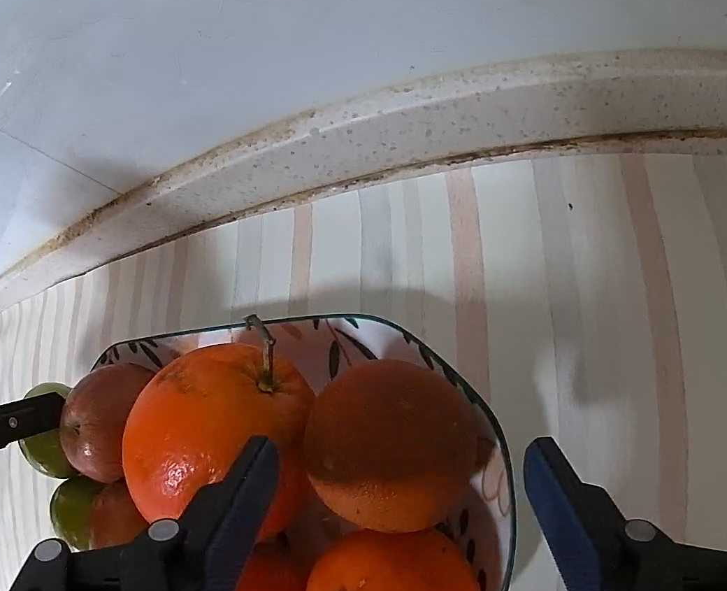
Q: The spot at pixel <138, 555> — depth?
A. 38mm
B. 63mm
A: B. 63mm
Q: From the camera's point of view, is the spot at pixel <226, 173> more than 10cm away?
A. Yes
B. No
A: A. Yes
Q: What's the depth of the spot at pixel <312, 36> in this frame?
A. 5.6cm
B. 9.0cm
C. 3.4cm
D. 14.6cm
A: D. 14.6cm
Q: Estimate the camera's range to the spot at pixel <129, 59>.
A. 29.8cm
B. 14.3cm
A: B. 14.3cm
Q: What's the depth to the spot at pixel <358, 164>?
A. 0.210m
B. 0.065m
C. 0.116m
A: A. 0.210m
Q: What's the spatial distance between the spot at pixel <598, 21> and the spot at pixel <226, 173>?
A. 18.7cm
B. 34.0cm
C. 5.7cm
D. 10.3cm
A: A. 18.7cm
